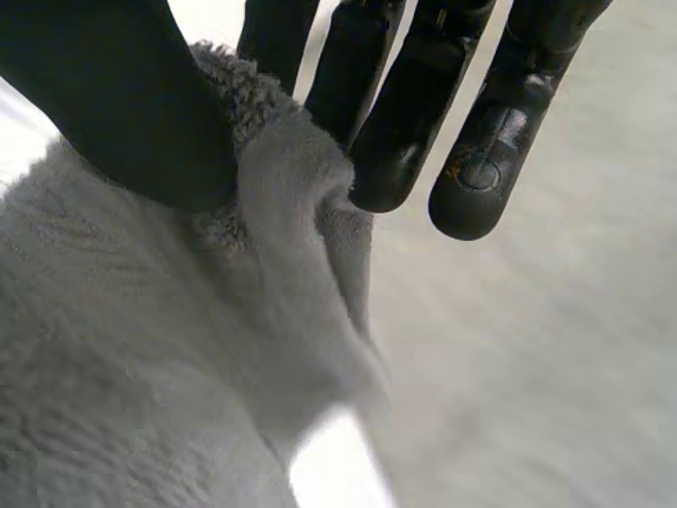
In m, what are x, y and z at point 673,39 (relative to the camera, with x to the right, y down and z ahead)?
(0.367, -0.236, 0.610)

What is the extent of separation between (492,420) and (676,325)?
0.189 meters

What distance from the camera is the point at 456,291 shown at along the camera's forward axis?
0.613 m

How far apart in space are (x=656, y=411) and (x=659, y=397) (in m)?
0.012

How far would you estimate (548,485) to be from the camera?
523mm

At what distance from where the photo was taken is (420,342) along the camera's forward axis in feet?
2.000

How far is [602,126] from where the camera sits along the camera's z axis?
608mm

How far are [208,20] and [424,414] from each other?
1.969 ft

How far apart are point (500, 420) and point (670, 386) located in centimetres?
15.1

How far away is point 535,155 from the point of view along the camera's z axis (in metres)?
0.627

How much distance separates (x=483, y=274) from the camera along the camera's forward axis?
1.990 feet

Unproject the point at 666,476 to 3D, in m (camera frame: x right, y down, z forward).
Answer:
(0.279, 0.189, 0.493)

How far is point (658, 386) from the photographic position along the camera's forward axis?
0.515 metres

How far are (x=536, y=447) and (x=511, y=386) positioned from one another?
2.30 inches

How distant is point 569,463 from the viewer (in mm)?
522

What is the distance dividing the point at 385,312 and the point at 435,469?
0.563ft

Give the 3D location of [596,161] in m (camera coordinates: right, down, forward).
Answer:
(0.276, -0.100, 0.600)

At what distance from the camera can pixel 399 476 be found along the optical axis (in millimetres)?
573
